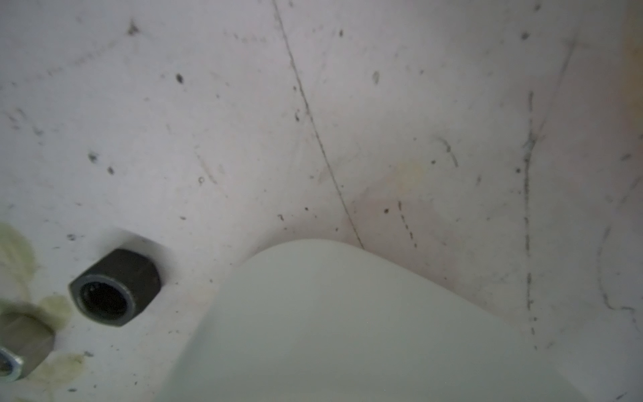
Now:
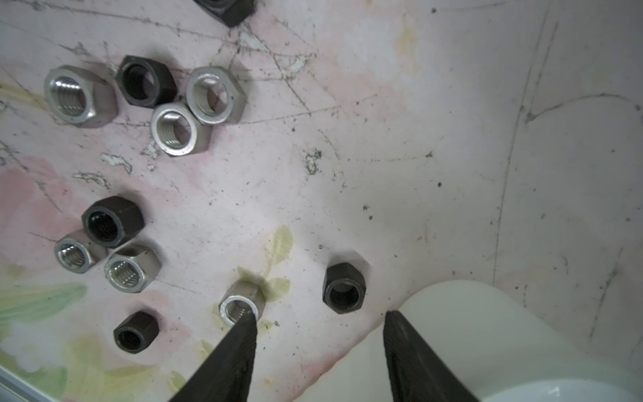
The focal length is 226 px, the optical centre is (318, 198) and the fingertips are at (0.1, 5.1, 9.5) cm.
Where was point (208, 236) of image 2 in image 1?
out of view
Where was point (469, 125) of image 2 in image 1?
out of view
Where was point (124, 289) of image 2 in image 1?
out of view
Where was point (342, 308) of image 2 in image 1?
[114, 319]
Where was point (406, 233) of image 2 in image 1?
[177, 180]
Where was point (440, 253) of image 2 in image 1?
[244, 194]
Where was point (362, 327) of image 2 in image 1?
[194, 328]
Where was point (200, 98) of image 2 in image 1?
out of view
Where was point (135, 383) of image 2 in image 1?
out of view
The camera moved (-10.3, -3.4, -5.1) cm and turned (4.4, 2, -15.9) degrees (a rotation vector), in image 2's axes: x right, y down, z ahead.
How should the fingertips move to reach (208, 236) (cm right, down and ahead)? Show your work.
Match in image 1: out of view, so can't triangulate
Estimated depth ≈ 13.6 cm
Right of the camera ≈ -6.6 cm
Down from the camera ≈ 2.1 cm
From the fingertips = (right, down, depth) - fingertips = (-6.6, 2.1, 13.6) - (0.1, 5.1, 9.5) = (-6.7, -3.0, 4.1) cm
If I closed now, would that point be between the fingertips? no
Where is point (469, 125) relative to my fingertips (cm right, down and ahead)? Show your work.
Match in image 1: out of view, so can't triangulate
Estimated depth ≈ 11.6 cm
Right of the camera ≈ 7.8 cm
Down from the camera ≈ -3.5 cm
From the fingertips = (right, down, depth) - fingertips = (7.8, -3.5, 11.6) - (0.1, 5.1, 9.5) = (7.7, -8.6, 2.1) cm
If I closed now, would that point be between the fingertips? no
